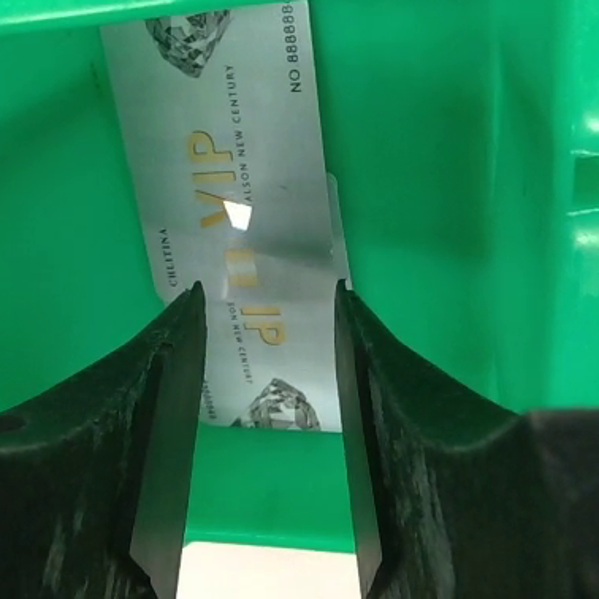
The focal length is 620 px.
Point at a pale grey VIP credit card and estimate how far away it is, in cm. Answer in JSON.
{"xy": [214, 87], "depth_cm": 16.1}
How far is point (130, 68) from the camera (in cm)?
16.2
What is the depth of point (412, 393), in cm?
8.5
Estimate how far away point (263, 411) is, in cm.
21.1
